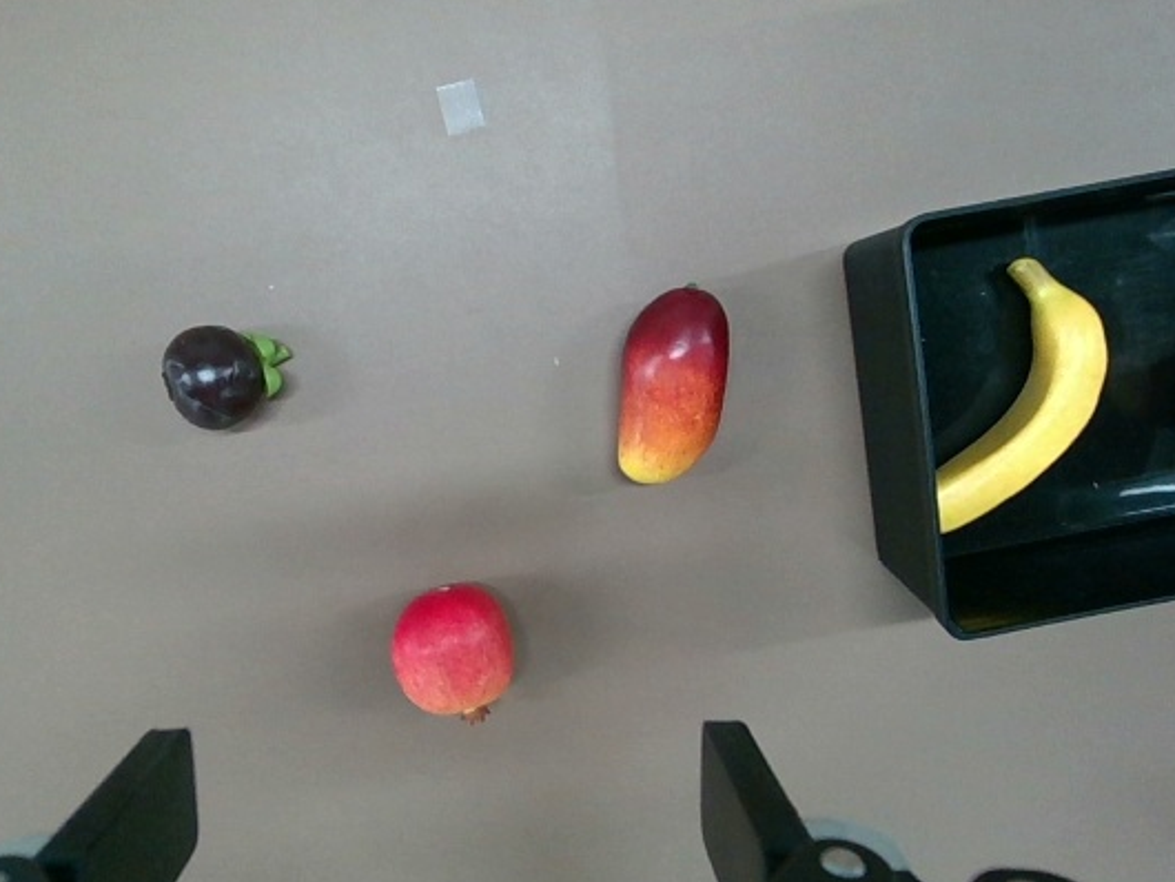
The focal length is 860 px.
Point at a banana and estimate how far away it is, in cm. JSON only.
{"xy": [1056, 404], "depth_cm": 52.9}
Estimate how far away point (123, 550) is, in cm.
55.9
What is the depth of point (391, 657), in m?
0.576
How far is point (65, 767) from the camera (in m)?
0.580
